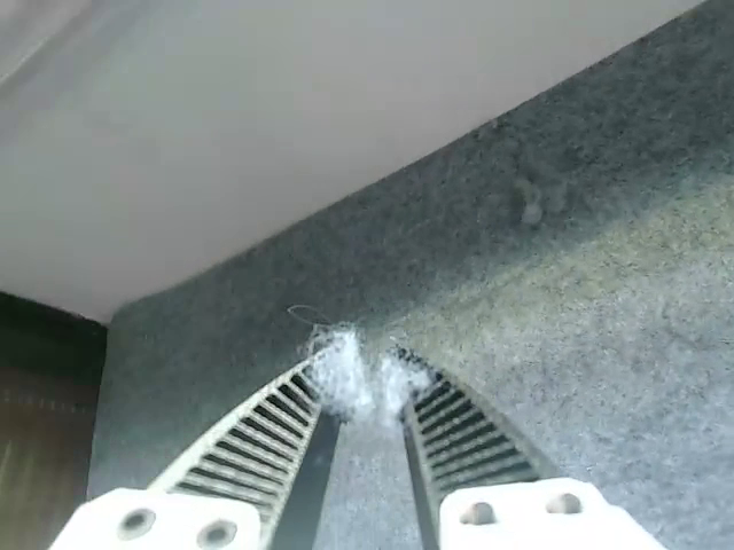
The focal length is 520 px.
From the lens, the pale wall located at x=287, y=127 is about 38.0 centimeters away.
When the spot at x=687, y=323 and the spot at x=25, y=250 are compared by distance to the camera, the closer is the spot at x=687, y=323.
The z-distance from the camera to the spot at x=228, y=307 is 48.5 centimeters.
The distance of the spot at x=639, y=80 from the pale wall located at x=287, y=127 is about 24.4 centimeters.
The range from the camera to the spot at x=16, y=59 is 30.3 centimeters.
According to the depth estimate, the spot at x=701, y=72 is 32.8 centimeters from the camera.
